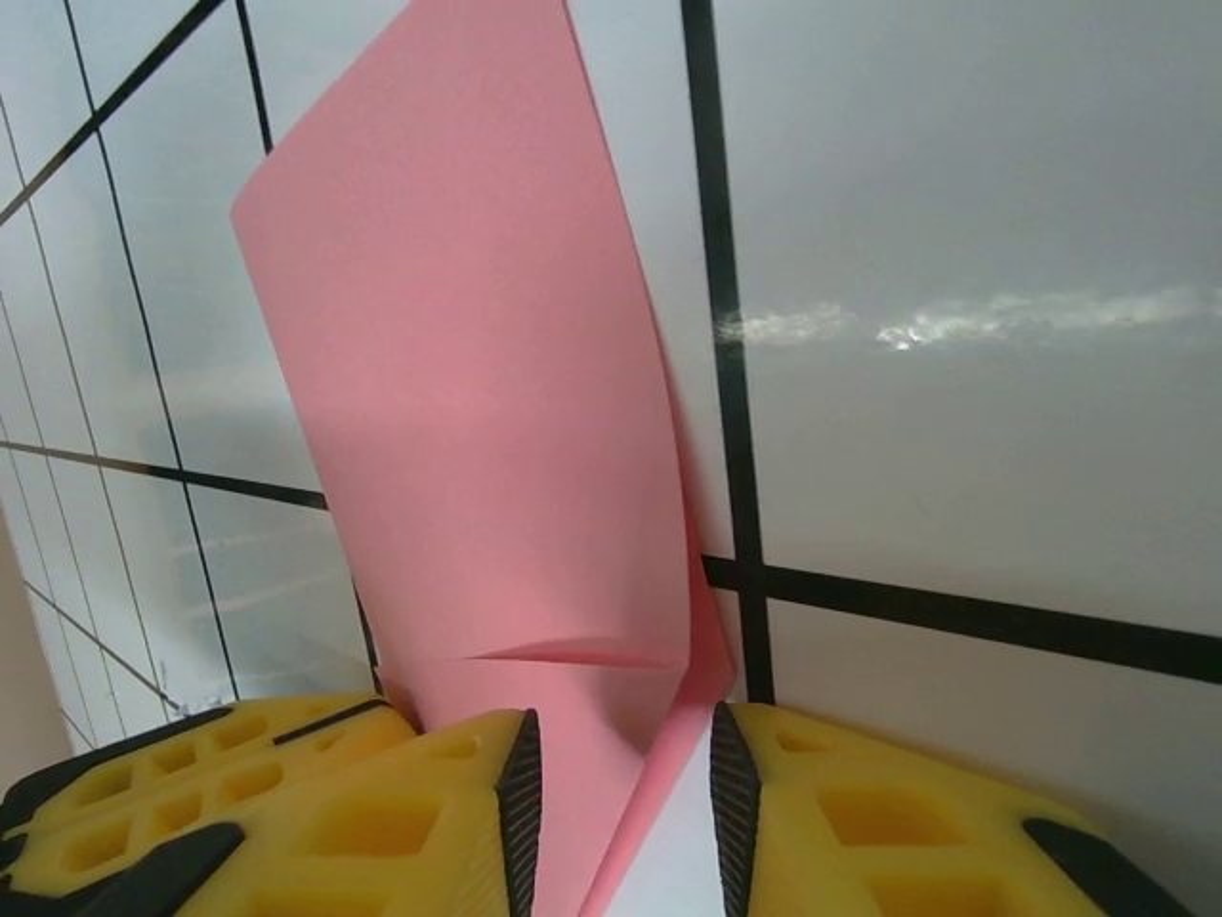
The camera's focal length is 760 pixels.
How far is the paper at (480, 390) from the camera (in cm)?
11.7
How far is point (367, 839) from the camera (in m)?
0.07
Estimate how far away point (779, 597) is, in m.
0.09
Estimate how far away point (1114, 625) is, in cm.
6.3
